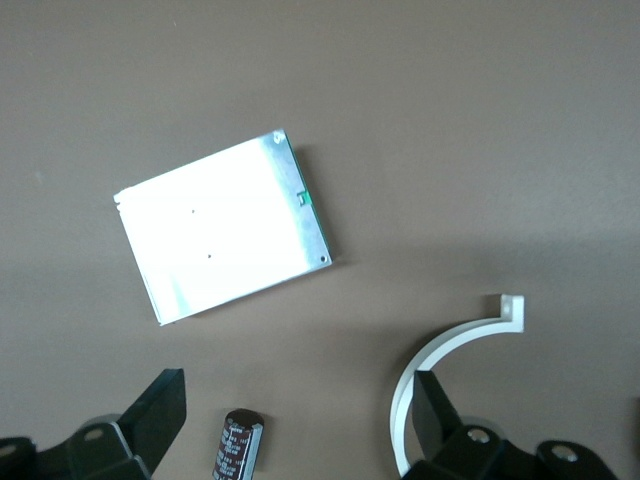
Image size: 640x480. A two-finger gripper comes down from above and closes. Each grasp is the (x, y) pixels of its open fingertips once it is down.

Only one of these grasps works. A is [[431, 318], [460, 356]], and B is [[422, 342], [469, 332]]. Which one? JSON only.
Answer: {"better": "A", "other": "too_narrow"}

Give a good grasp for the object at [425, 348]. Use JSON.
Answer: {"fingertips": [[447, 312], [471, 348]]}

